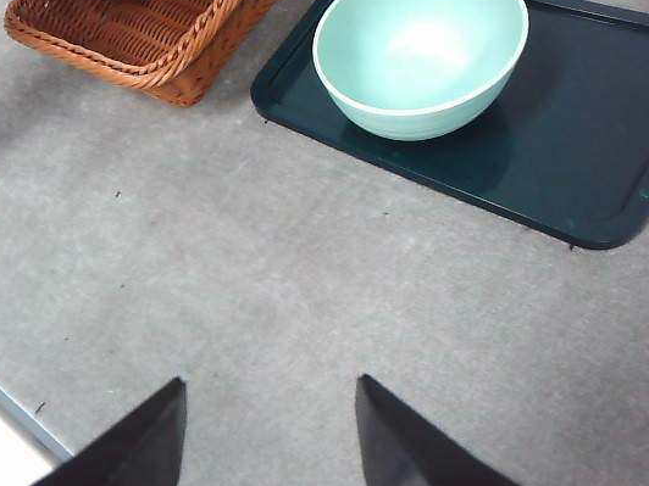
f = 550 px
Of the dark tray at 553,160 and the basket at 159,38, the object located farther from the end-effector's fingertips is the basket.
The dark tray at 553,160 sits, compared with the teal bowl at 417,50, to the right in the photo.
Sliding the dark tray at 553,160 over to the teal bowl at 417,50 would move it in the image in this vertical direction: up.
